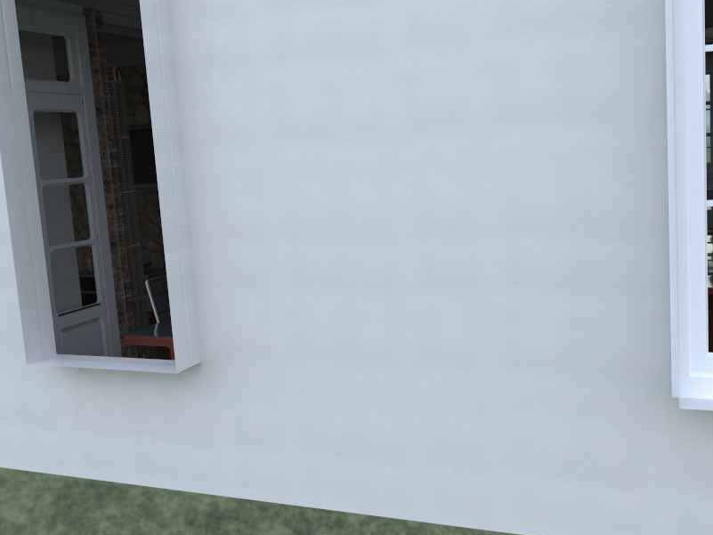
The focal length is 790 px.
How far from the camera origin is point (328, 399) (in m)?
3.70

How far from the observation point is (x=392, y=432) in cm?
359

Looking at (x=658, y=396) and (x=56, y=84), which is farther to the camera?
(x=56, y=84)

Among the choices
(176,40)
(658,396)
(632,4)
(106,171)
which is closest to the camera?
(632,4)

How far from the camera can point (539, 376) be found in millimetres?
3268

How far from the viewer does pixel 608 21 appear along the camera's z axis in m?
2.94

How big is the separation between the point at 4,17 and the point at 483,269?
2744 mm

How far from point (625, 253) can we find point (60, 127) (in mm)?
4291

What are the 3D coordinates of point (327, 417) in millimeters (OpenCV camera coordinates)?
(-137, 705, 3716)

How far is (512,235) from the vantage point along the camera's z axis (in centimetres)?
322

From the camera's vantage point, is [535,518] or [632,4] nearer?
[632,4]

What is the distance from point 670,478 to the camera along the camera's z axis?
3.12 meters

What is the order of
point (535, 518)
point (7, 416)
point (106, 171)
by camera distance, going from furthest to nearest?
point (106, 171) → point (7, 416) → point (535, 518)

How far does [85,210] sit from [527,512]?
740 cm

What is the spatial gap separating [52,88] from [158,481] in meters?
2.68

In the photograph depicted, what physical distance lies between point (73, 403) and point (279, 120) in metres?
2.01

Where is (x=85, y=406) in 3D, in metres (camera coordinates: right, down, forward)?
(-1.46, 0.75, 4.32)

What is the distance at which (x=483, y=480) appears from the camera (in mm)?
3445

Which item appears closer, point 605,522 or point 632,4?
point 632,4

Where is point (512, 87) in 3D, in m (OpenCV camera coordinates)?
(0.62, -0.72, 3.12)

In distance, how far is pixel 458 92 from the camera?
3212 mm

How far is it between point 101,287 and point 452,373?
10.3ft

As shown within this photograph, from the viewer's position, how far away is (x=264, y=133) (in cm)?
361
